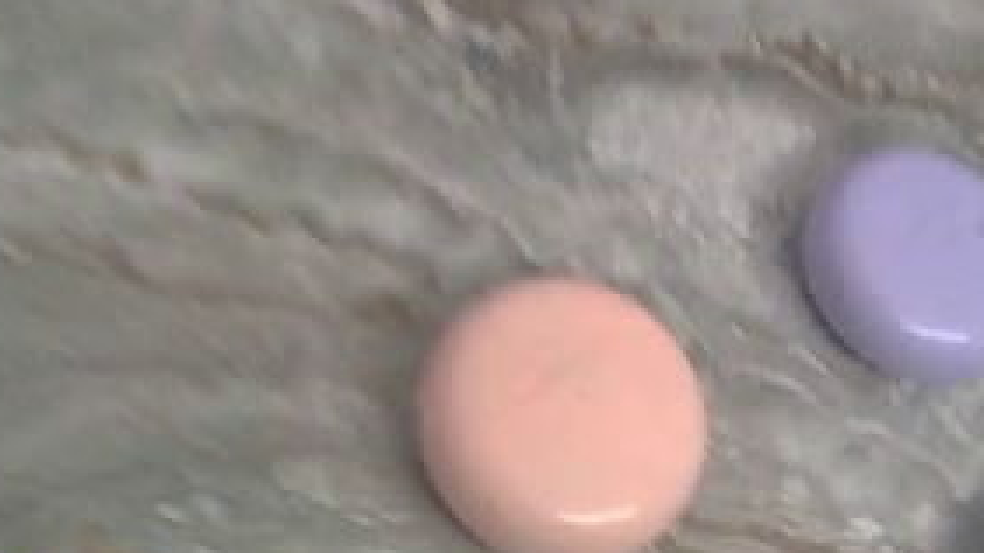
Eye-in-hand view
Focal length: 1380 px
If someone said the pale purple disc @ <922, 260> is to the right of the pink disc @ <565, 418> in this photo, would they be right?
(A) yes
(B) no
(A)
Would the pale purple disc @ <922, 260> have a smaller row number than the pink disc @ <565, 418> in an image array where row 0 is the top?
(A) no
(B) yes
(B)
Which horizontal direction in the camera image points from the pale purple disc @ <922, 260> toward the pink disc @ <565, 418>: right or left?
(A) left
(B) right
(A)
